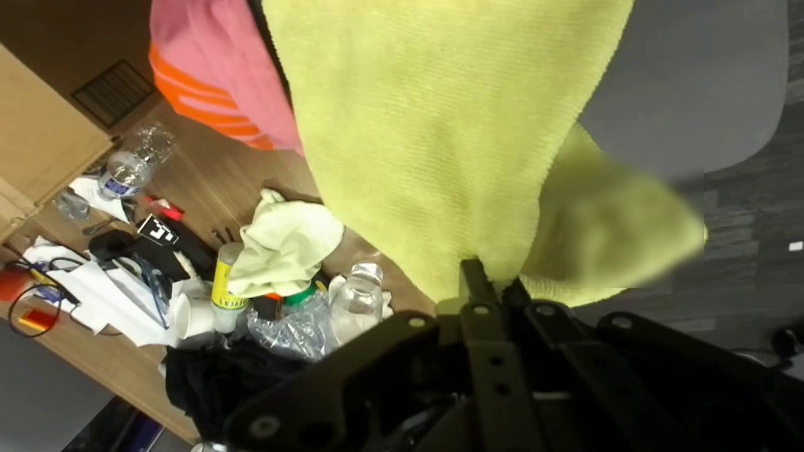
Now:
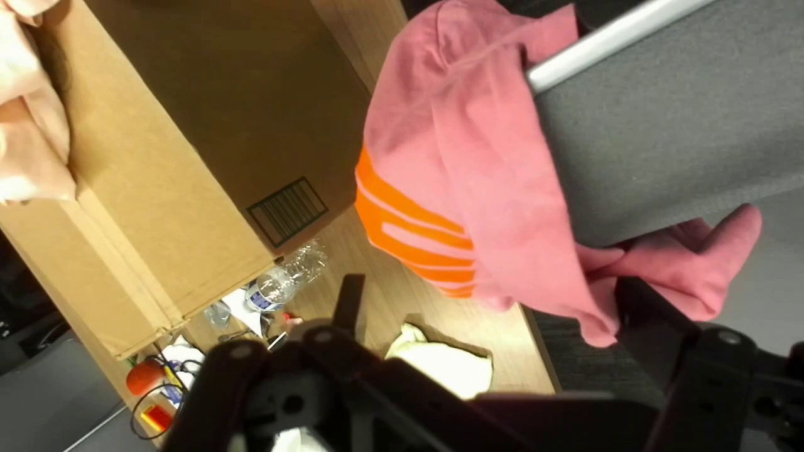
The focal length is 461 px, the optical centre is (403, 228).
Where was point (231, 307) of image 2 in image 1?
[88, 199]
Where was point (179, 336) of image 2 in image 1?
[38, 237]
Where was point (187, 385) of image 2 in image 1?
[62, 283]
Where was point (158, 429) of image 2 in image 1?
[41, 328]
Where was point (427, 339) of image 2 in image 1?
[285, 199]
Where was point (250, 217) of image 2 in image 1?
[76, 102]
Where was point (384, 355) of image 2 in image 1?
[251, 219]
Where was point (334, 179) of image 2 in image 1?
hidden
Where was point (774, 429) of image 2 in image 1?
on the gripper
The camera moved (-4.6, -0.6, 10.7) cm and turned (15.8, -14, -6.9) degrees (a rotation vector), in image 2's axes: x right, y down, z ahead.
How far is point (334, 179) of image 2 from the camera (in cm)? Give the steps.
Same point in image 1: hidden, so can't triangulate
Depth by eye ≈ 43.8 cm
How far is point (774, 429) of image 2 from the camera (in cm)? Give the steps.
Same point in image 1: it moves with the camera, so can't triangulate
Depth by eye ≈ 11.3 cm
